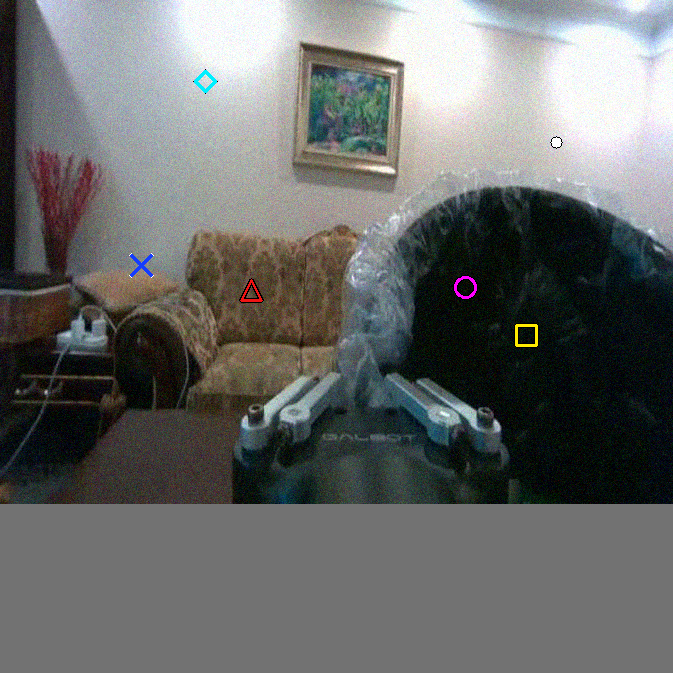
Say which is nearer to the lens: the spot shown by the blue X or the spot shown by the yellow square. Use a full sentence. Between the spot shown by the yellow square and the spot shown by the blue X, the nearer to the camera turns out to be the spot shown by the yellow square.
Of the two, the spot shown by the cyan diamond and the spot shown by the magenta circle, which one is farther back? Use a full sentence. Of the spot shown by the cyan diamond and the spot shown by the magenta circle, the more remote from the camera is the spot shown by the cyan diamond.
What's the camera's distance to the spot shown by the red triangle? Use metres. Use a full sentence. The spot shown by the red triangle lies at roughly 2.17 m from the camera.
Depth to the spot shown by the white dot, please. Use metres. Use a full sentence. The depth of the spot shown by the white dot is 2.86 m.
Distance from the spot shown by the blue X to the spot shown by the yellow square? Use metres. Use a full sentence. The real-world distance between the spot shown by the yellow square and the spot shown by the blue X is approximately 2.61 m.
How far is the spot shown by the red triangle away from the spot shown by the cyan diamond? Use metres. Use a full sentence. Between the spot shown by the red triangle and the spot shown by the cyan diamond, the distance is 1.19 m.
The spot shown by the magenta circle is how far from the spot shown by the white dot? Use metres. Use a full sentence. The 3D distance between the spot shown by the white dot and the spot shown by the magenta circle comes to 3.20 m.
